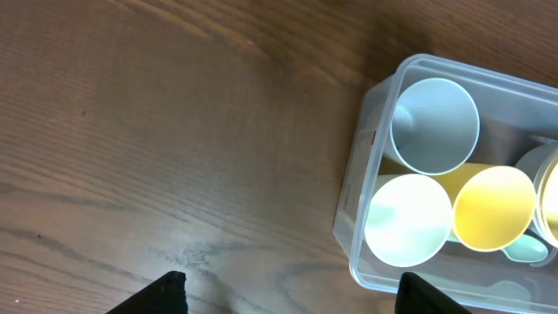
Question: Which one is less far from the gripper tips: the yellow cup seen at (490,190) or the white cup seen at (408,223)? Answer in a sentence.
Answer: Comparing the yellow cup seen at (490,190) with the white cup seen at (408,223), the fingertips are nearer to the white cup.

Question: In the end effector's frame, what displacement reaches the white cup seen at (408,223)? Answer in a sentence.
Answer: The fingertips will meet the white cup seen at (408,223) after a gripper-frame move of 10.0 cm to the right, 7.9 cm down and 14.9 cm forward.

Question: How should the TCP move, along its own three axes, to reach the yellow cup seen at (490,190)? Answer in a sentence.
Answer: In the gripper's own frame, the offset from the fingertips to the yellow cup seen at (490,190) is 17.7 cm to the right, 6.1 cm down and 17.3 cm forward.

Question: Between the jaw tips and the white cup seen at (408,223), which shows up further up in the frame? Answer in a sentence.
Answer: The white cup seen at (408,223) is further up in the frame.

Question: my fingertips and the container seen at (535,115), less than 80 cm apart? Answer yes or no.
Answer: yes

